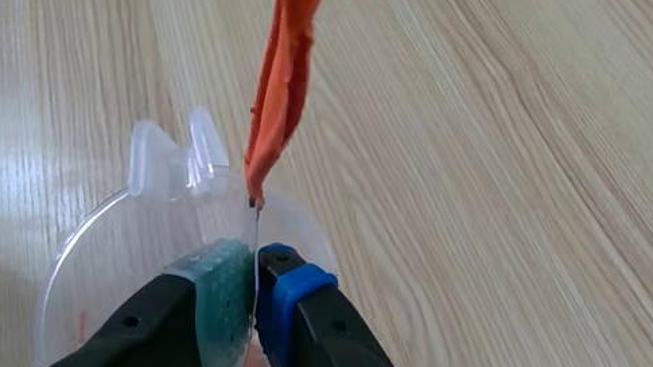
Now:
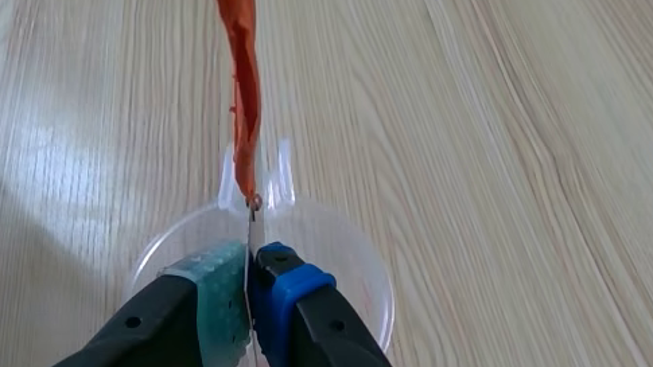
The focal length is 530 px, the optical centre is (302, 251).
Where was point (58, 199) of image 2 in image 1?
out of view
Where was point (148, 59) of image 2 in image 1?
[63, 48]
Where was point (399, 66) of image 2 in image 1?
[330, 5]
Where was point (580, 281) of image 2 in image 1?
[556, 203]
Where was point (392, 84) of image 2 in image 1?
[325, 25]
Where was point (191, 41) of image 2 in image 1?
[106, 19]
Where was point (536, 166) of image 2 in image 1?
[492, 86]
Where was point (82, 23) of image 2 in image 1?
out of view
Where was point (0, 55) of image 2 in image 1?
out of view
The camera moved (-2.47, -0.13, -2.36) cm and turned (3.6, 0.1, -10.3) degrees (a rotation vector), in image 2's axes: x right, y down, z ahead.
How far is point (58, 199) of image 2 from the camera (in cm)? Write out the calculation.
Same point in image 1: out of view, so can't triangulate
Estimated depth: about 33.0 cm
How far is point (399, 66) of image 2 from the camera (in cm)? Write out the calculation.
Same point in image 1: (330, 5)
Lens distortion: small
With the camera's turn undone = (330, 5) rotated by (-3.6, -0.1, 10.3) degrees = (368, 53)
Parallax in x = 368 - 399 = -31 px
Pixels from centre = 368 - 302 = 66 px
Depth = (focal length * move right - pixels from centre * move ahead) / parallax = (530 * (-2.47) - 66 * (-2.36)) / (-31) = (-1309.1 - (-155.76)) / (-31) = -1153.34 / (-31) = 37.2 cm
